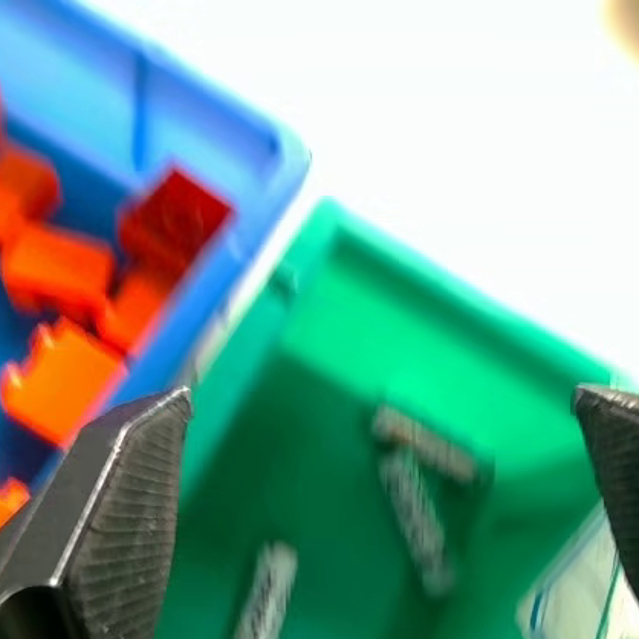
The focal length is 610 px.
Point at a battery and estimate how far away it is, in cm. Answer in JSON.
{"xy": [262, 618], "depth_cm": 18.7}
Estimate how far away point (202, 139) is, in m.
0.20
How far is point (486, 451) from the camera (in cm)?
21.9
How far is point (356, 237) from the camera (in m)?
0.16
